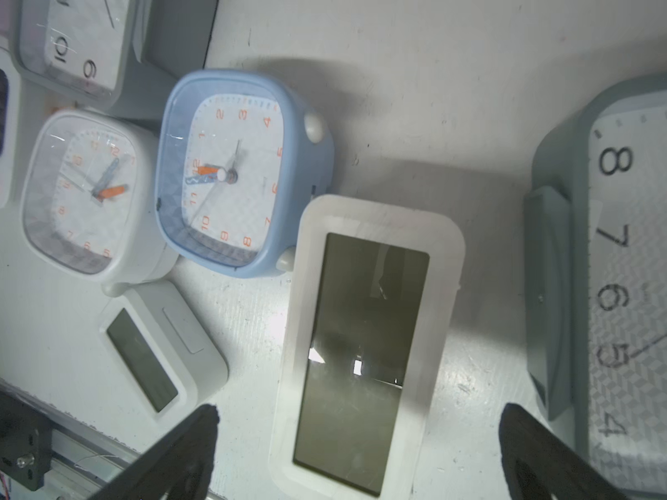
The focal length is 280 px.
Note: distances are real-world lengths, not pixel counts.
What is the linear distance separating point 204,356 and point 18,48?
0.210m

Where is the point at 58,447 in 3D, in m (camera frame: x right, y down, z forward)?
(-0.257, 0.172, 0.256)

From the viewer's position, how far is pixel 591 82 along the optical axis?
0.419 ft

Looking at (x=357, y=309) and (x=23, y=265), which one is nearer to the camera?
(x=357, y=309)

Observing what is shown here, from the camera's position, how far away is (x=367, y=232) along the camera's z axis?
113 millimetres

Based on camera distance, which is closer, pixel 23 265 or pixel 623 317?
pixel 623 317

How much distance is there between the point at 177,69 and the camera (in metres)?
0.172

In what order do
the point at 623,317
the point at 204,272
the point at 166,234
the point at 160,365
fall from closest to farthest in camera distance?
the point at 623,317 < the point at 166,234 < the point at 160,365 < the point at 204,272

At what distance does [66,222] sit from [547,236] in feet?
0.892

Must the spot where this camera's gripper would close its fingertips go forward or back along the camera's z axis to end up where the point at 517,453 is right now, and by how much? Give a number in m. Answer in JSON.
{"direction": "back", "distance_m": 0.025}

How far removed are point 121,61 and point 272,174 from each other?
107mm

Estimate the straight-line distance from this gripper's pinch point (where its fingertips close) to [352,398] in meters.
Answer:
0.028

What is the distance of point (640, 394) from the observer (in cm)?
11.1

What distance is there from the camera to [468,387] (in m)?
0.152

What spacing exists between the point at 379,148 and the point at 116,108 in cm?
15.2

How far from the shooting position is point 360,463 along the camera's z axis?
4.76 inches

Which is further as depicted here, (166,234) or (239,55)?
(239,55)

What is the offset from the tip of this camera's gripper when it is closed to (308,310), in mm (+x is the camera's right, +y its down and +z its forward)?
(-10, -27, 28)

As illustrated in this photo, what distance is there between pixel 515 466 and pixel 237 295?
0.549 ft

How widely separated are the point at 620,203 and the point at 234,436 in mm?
252

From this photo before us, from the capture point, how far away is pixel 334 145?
0.532ft

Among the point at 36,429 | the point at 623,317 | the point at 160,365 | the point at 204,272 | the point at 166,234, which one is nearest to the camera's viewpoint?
the point at 623,317

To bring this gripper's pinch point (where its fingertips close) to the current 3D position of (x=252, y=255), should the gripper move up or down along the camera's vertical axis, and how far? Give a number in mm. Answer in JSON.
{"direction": "up", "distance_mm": 50}

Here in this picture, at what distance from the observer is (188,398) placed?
0.554 ft

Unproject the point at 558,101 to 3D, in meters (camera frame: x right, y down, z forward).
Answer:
(0.104, -0.064, 0.131)

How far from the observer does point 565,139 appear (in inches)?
4.67

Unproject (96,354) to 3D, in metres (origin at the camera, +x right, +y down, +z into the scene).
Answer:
(-0.202, 0.083, 0.234)
